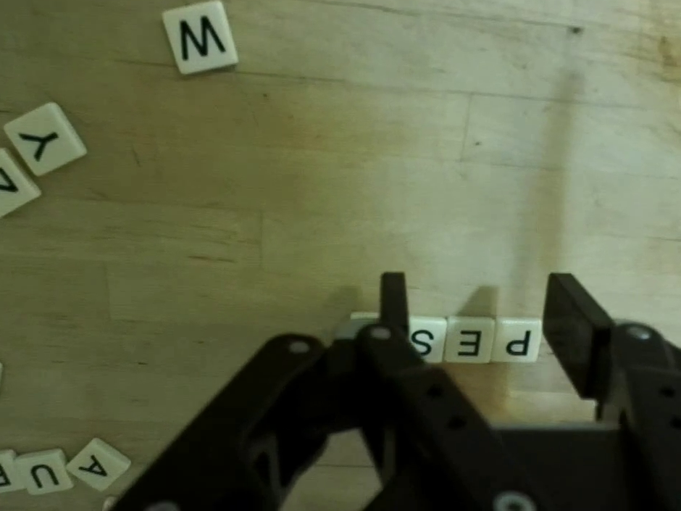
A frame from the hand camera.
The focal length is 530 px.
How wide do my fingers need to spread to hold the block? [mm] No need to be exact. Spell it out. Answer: Nineteen millimetres
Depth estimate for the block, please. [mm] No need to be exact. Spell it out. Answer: Two hundred twenty millimetres
